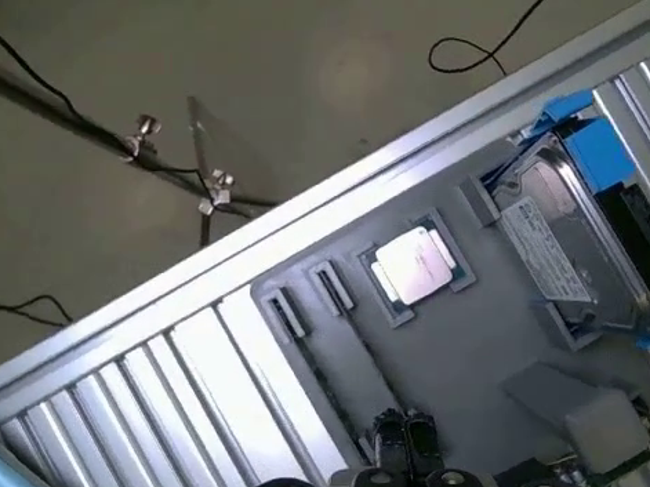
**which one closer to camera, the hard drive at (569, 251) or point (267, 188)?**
the hard drive at (569, 251)

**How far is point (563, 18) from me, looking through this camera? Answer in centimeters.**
125.3cm

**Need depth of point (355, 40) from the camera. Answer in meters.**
1.291m

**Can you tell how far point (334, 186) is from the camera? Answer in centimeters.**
37.9cm

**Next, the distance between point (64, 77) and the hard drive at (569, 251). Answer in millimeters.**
1372mm

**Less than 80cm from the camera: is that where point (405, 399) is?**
yes

